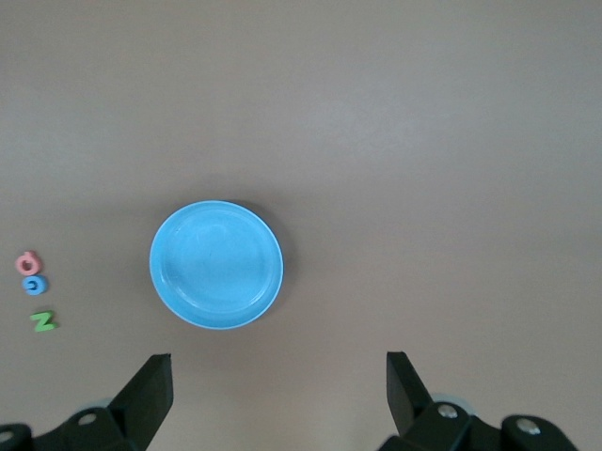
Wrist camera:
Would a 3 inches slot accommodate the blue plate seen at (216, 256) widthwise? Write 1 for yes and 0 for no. 0
